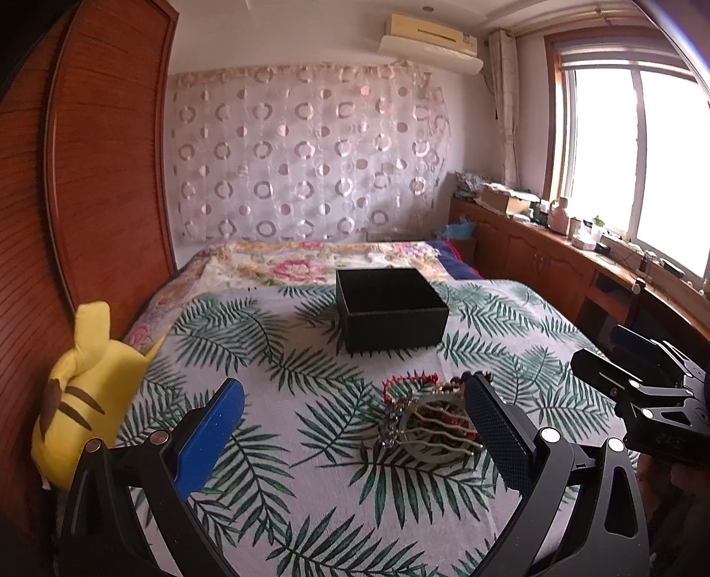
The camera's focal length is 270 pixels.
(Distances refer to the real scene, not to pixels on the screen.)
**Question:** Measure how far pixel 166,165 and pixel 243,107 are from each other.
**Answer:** 30.4 in.

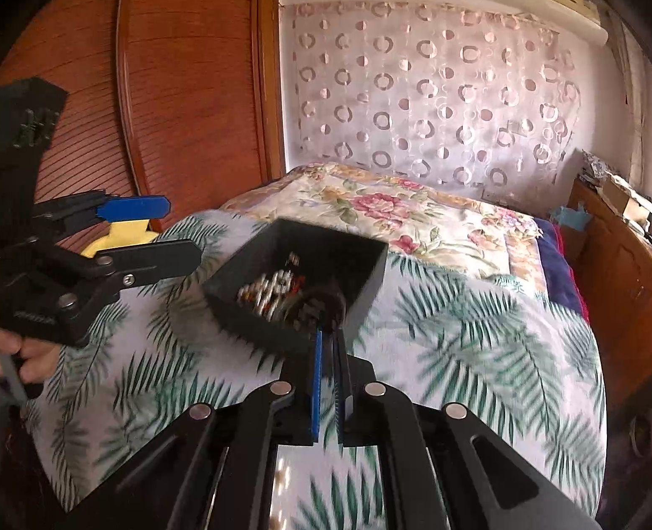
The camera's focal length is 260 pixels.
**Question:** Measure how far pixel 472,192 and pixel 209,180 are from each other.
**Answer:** 71.0 in.

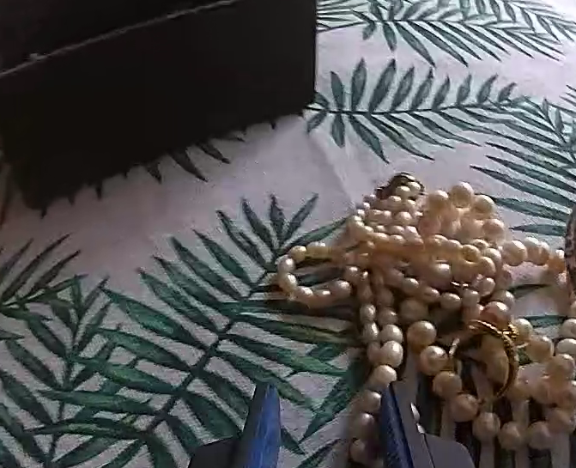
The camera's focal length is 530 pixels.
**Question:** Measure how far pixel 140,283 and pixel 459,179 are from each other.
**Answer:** 4.7 in.

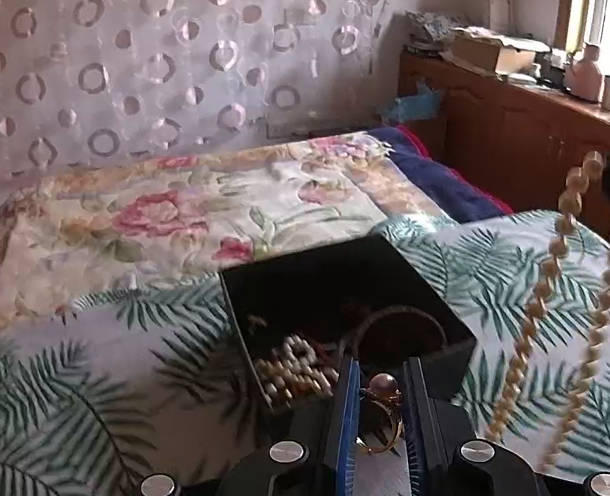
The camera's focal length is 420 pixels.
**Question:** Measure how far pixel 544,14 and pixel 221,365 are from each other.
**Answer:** 84.3 in.

